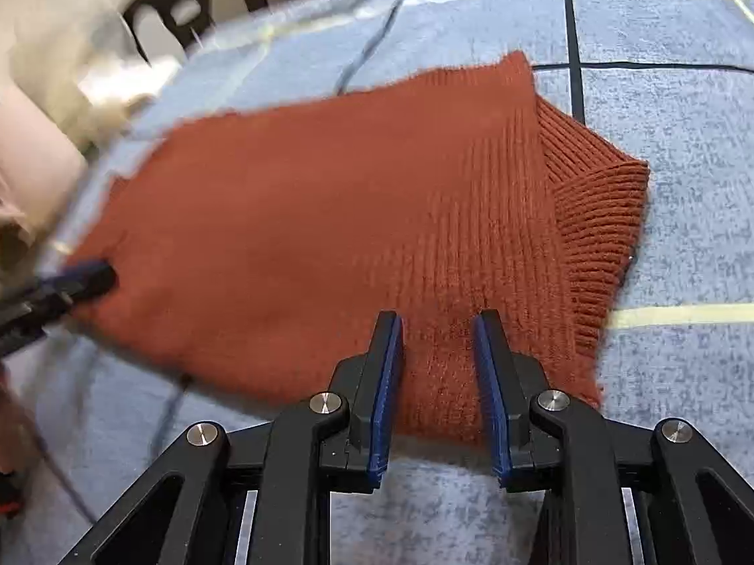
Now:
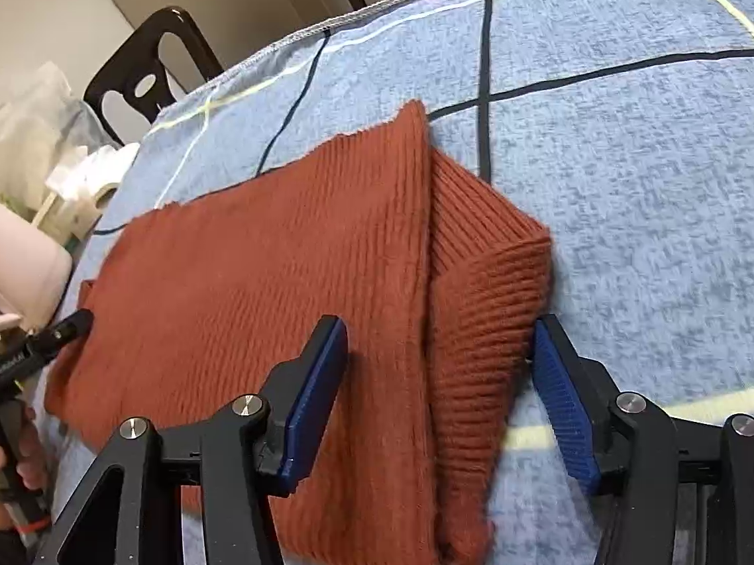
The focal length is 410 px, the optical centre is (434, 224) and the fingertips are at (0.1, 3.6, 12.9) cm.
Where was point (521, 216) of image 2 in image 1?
[618, 152]
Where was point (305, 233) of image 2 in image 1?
[408, 142]
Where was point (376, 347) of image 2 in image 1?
[504, 229]
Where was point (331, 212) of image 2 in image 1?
[438, 127]
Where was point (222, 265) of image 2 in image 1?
[299, 168]
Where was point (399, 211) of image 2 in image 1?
[518, 131]
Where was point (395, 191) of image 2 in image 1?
[510, 116]
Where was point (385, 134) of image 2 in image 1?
[492, 73]
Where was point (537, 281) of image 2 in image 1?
[638, 194]
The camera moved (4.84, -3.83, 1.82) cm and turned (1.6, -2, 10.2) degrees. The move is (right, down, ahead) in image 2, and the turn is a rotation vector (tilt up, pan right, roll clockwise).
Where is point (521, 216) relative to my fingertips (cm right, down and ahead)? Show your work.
In image 1: (618, 152)
Lens distortion: too large to triangulate
Estimated depth ≈ 14.2 cm
Right of the camera = (x - centre x) × depth / focal length = (521 - 434) × 14.2 / 410 = 3.0 cm
Down from the camera = (y - centre y) × depth / focal length = (216 - 224) × 14.2 / 410 = -0.3 cm
From the fingertips = (right, down, depth) - fingertips = (3.0, -0.3, 14.2) - (0.1, 3.6, 12.9) = (2.9, -3.9, 1.3) cm
Would closing now pinch that exact spot? no
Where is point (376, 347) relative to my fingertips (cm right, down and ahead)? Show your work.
In image 1: (504, 229)
Lens distortion: small
With the camera's turn undone = (504, 229) rotated by (-1.6, 2, -10.2) degrees = (520, 227)
Disparity in x = 520 - 376 = 144 px
Pixels from centre = 520 - 434 = 86 px
Depth = (focal length × move right - pixels from centre × move ahead) / disparity = (410 × 4.84 - 86 × 1.82) / 144 = (1984.4 - 156.52) / 144 = 1827.88 / 144 = 12.7 cm
Right of the camera ≈ -1.9 cm
Down from the camera ≈ 4.0 cm
From the fingertips = (right, down, depth) - fingertips = (-1.9, 4.0, 12.7) - (0.1, 3.6, 12.9) = (-2.0, 0.4, -0.2) cm
Would closing now pinch that exact spot? yes
